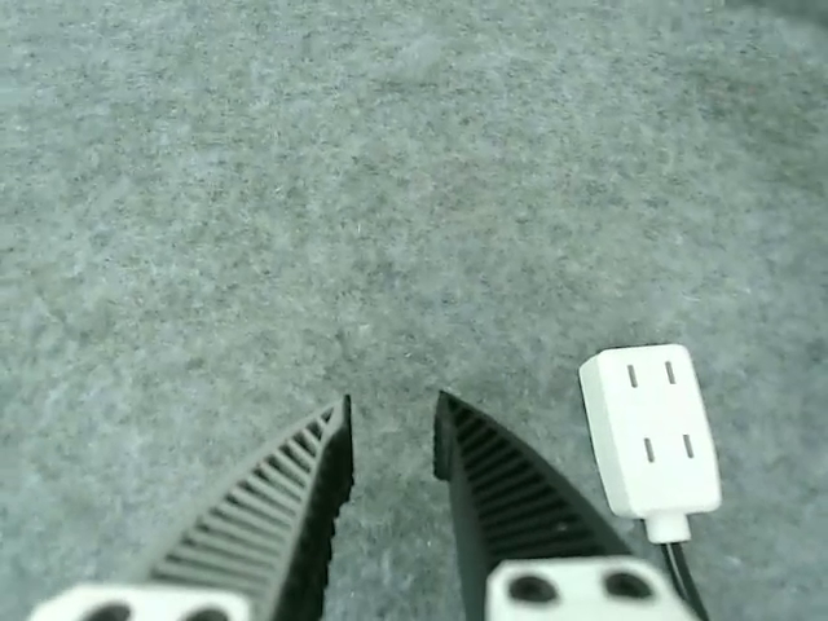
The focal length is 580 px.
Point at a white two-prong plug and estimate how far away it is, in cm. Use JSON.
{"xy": [653, 446], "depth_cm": 16.8}
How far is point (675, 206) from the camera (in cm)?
23.1
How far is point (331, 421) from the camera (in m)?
0.111
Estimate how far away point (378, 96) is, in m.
0.248
